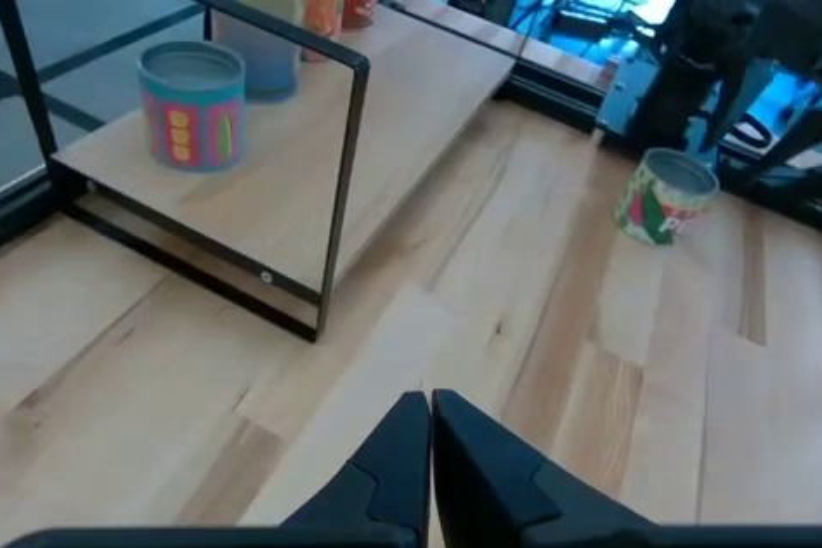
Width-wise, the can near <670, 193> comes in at 0.061 m.
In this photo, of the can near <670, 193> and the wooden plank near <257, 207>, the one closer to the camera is the wooden plank.
